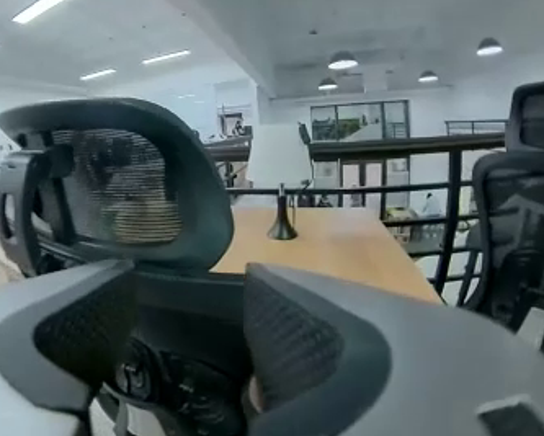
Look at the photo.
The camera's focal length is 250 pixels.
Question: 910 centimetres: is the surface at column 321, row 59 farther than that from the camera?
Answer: no

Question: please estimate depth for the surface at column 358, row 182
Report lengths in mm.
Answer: approx. 7095 millimetres

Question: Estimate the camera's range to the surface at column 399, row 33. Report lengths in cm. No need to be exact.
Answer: approx. 436 centimetres

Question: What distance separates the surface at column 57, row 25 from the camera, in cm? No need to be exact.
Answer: approx. 225 centimetres

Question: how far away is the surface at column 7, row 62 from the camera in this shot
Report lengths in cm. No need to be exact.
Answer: approx. 249 centimetres

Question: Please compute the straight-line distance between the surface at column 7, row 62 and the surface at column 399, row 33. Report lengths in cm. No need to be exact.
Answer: approx. 887 centimetres

